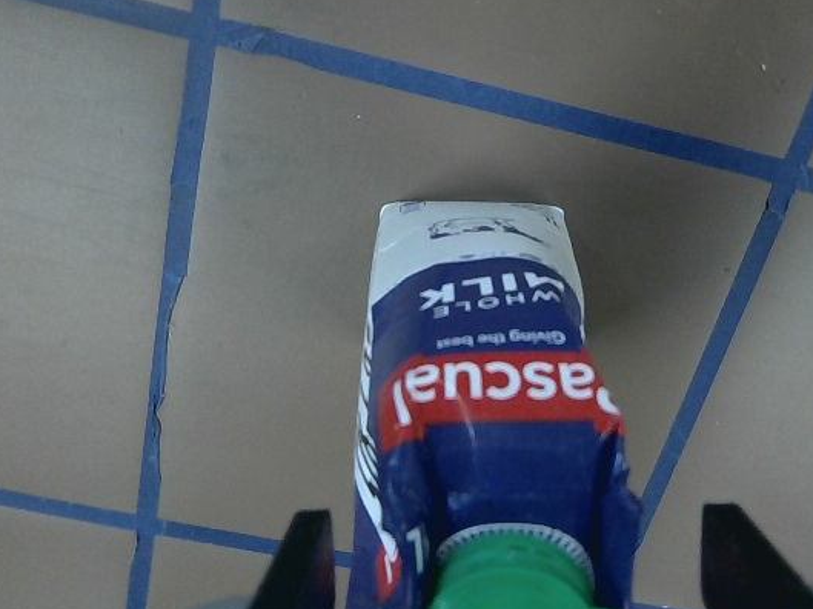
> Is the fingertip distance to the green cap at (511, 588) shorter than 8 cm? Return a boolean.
true
